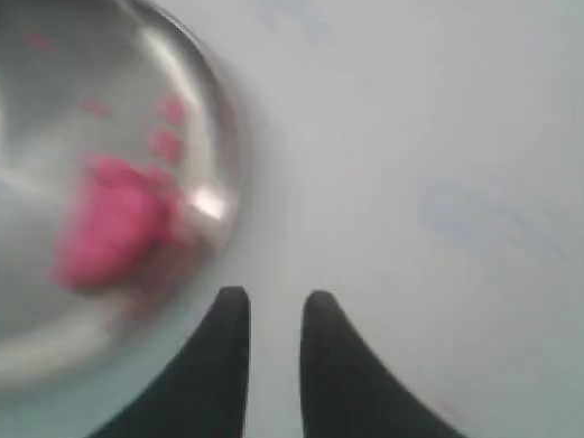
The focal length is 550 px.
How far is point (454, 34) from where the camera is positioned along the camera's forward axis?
0.382 m

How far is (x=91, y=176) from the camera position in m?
0.310

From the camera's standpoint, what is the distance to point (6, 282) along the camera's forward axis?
0.946 ft

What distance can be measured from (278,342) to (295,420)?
41 mm

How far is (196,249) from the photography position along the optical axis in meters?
0.306

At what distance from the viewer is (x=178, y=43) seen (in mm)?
346

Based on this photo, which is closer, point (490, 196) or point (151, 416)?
point (151, 416)

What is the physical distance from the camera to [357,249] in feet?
1.079

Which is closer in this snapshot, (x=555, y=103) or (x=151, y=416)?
(x=151, y=416)

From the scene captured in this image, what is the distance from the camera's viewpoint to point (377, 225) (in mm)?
335

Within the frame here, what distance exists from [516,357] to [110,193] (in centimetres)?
25.1

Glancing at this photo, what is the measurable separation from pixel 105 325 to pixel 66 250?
0.149ft

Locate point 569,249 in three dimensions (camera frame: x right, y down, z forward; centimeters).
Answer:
(17.4, 1.9, 35.1)

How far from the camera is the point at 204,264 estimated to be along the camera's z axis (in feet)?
1.016

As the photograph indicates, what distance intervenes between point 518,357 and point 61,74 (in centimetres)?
31.5

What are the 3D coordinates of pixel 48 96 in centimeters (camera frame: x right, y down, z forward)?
(-14.0, -7.0, 31.8)

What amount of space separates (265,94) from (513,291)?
195mm

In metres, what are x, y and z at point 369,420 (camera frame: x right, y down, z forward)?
(0.011, 0.028, 0.078)

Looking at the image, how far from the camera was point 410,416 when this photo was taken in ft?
0.263

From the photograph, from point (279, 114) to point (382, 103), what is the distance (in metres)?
0.069
